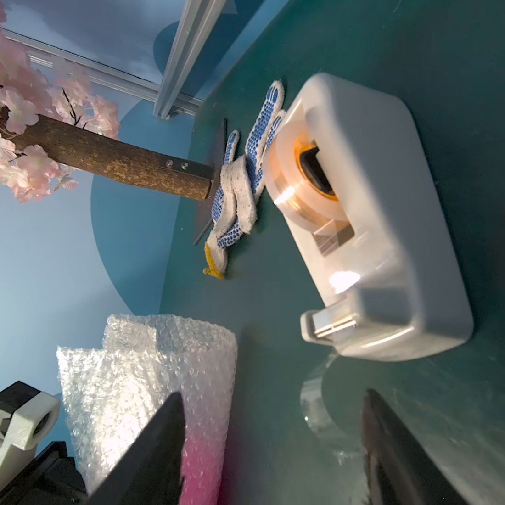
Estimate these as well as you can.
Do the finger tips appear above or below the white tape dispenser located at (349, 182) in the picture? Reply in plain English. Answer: The finger tips appear below the white tape dispenser located at (349, 182) in the picture.
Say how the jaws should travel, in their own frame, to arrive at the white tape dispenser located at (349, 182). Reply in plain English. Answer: The fingertips will meet the white tape dispenser located at (349, 182) after a gripper-frame move of 0.032 m to the right, 0.054 m up and 0.054 m forward.
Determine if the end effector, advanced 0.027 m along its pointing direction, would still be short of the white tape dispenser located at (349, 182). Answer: Yes
